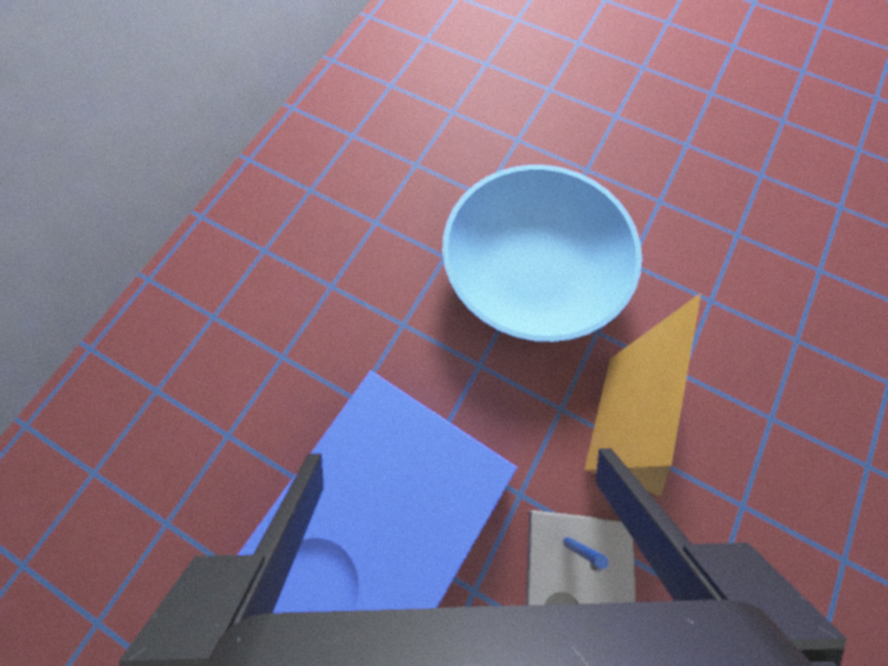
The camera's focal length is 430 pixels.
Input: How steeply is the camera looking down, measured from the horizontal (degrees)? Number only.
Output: 72
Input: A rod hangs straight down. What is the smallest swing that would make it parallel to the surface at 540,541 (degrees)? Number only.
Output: 90
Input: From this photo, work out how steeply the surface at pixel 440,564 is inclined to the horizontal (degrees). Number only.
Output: 0
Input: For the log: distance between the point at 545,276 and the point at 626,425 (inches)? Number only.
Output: 4
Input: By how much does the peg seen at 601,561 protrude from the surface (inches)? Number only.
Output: 2
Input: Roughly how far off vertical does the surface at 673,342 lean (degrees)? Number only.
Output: 0
